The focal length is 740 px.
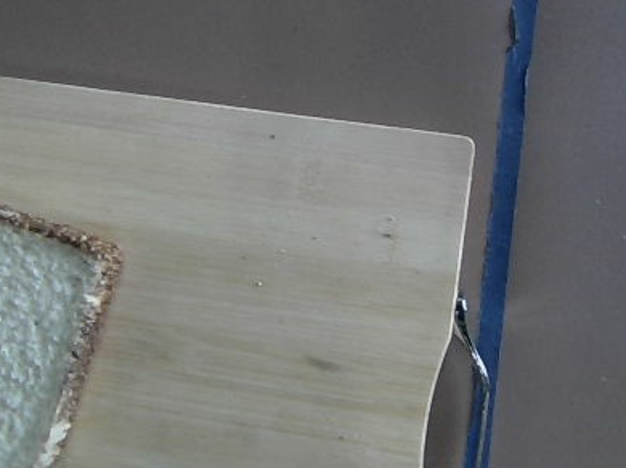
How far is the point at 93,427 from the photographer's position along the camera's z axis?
318mm

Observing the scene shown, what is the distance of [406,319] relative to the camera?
30.1 cm

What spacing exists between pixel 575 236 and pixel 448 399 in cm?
8.6

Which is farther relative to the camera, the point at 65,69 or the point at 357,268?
the point at 65,69

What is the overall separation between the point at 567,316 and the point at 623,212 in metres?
0.049

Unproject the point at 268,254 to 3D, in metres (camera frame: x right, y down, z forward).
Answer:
(-0.018, 0.008, 0.306)

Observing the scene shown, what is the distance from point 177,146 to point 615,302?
19.2cm

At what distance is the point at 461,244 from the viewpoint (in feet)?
0.980

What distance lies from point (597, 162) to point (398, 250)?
90mm

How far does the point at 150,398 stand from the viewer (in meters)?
0.315

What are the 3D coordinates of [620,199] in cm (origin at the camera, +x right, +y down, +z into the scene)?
(12.6, -1.4, 30.0)

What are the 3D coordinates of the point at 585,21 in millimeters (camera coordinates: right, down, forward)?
(112, -87, 297)

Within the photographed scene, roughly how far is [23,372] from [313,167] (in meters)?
0.149

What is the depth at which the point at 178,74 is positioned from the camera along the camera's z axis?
317 mm

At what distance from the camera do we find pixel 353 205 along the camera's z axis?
0.990 feet

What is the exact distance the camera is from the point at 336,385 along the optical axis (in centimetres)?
30.5

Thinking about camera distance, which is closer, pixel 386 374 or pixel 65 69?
pixel 386 374

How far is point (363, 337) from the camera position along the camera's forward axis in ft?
0.993

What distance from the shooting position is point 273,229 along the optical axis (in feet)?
1.004

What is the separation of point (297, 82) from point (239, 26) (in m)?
0.035
